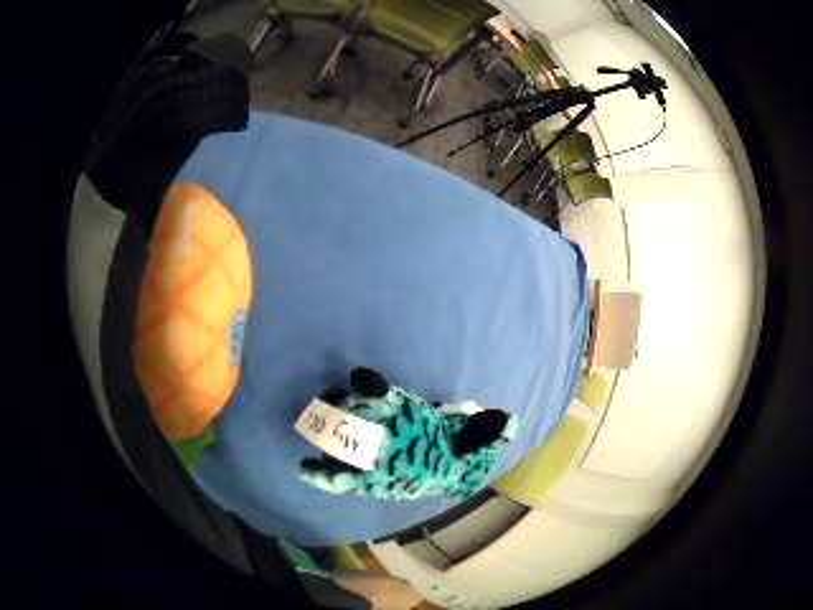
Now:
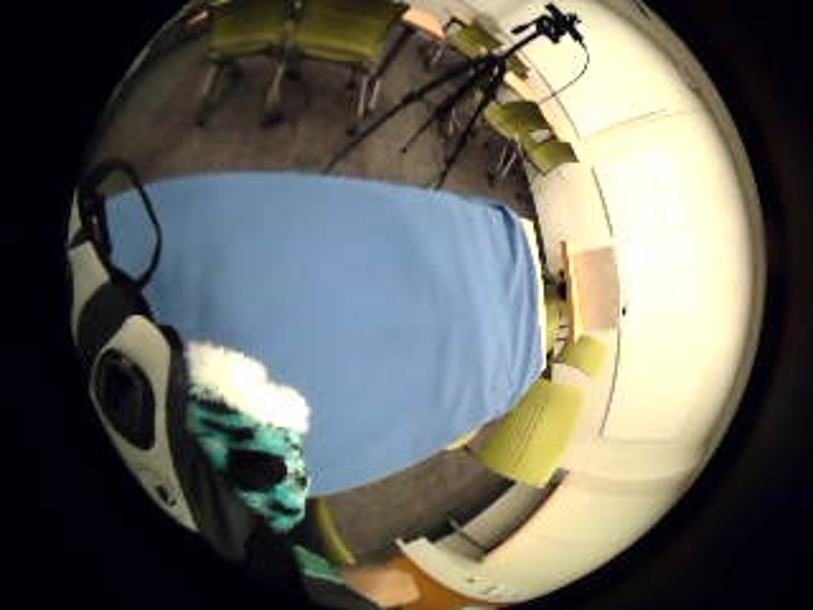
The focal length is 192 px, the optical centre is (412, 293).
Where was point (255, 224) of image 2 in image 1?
[390, 211]
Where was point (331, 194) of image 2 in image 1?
[482, 200]
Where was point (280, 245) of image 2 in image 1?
[427, 257]
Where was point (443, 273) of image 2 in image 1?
[547, 313]
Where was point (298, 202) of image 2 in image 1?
[449, 197]
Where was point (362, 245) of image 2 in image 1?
[504, 276]
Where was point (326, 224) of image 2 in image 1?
[478, 241]
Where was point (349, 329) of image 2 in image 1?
[480, 379]
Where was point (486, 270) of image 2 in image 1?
[567, 311]
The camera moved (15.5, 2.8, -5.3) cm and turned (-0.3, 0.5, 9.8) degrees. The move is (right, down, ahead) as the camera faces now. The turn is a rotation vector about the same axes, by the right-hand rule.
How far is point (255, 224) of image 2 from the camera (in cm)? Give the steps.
Same point in image 1: (390, 211)
Lens distortion: too large to triangulate
Estimated depth ≈ 17.2 cm
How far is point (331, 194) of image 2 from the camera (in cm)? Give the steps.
Same point in image 1: (482, 200)
Lens distortion: too large to triangulate
Estimated depth ≈ 22.1 cm
